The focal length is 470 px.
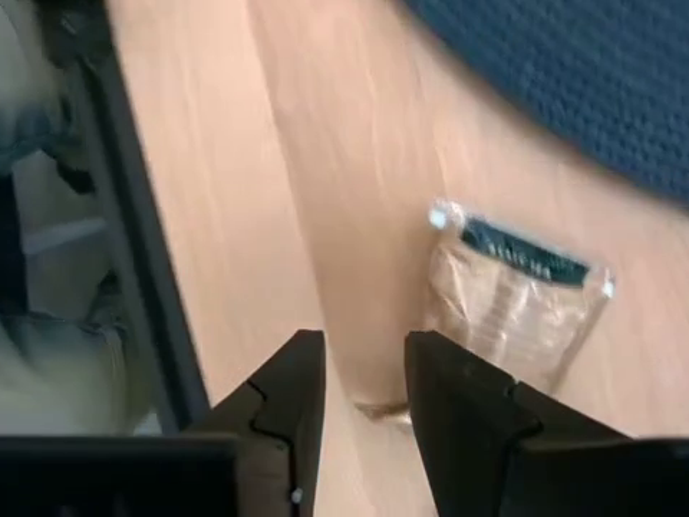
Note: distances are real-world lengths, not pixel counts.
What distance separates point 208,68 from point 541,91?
10.4 centimetres

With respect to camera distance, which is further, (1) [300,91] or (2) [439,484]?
(1) [300,91]

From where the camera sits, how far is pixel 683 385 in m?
0.151

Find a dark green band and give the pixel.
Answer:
[524,253]

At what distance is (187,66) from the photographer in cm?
14.8

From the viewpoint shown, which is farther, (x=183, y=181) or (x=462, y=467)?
(x=183, y=181)

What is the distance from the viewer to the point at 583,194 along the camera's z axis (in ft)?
0.481

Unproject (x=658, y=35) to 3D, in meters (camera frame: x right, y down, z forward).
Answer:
(0.090, -0.064, 0.137)

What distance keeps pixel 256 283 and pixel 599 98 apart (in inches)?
4.69

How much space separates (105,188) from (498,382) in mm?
139

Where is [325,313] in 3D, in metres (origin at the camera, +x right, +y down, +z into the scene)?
(-0.007, 0.018, 0.154)

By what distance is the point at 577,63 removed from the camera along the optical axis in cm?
13.9

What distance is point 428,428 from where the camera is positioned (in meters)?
0.085

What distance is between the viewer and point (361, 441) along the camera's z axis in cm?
15.8

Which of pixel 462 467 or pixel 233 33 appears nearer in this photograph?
pixel 462 467

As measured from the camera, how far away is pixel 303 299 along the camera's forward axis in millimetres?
154

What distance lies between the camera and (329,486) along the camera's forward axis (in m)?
0.160

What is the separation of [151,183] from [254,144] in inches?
1.48
